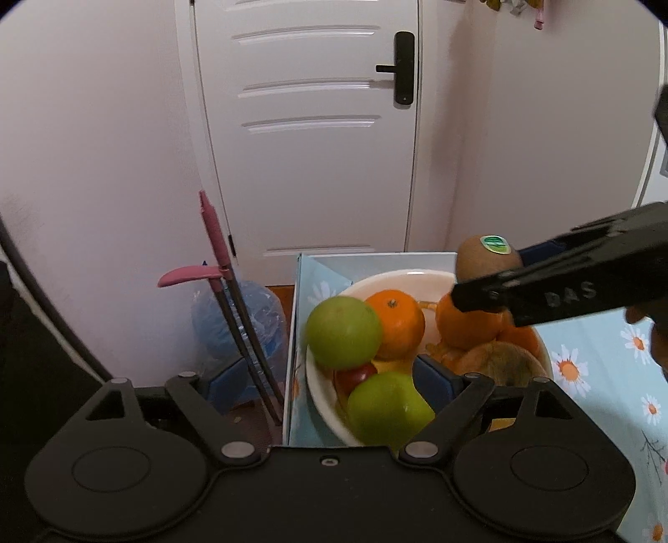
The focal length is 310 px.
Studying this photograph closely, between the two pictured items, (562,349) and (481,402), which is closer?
(481,402)

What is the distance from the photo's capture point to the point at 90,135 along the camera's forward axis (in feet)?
1.504

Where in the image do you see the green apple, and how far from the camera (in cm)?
(343, 333), 19.8 cm

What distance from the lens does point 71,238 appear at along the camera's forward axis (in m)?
0.450

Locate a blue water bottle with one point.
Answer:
(238, 317)

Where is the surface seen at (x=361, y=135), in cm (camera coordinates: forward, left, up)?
(102.8, -11.3, 55.4)

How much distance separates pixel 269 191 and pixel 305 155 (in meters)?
0.209

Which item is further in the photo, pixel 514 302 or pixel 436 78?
pixel 436 78

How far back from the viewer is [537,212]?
645 millimetres

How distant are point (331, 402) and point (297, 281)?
0.112 m

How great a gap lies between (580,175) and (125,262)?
3.465 ft

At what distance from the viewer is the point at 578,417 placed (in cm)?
6.3

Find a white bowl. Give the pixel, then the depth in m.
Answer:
(400, 278), 0.297 m

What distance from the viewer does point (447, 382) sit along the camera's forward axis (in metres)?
0.107

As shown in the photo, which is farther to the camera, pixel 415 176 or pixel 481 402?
pixel 415 176

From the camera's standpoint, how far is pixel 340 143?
1.049 meters

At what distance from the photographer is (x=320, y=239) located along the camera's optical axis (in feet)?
4.362

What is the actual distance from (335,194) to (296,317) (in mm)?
1016

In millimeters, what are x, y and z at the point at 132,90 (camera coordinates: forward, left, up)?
(569, 520, 522)

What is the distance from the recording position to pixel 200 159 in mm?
1045

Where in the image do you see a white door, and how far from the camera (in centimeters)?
[308, 138], 103.4 centimeters
